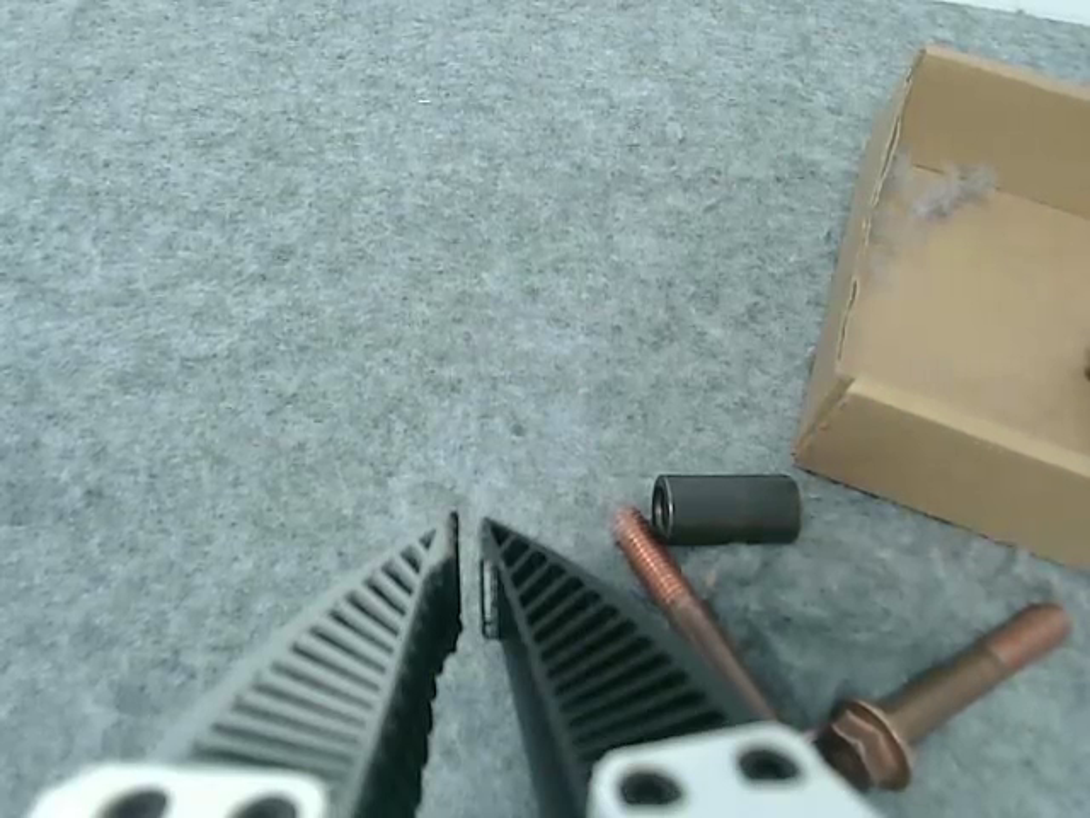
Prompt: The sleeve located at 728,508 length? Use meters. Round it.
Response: 0.04 meters

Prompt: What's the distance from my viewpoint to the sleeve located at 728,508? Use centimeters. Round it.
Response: 19 centimeters

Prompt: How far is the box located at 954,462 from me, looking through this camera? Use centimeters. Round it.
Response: 19 centimeters

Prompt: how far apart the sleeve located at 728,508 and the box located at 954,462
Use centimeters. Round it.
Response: 6 centimeters

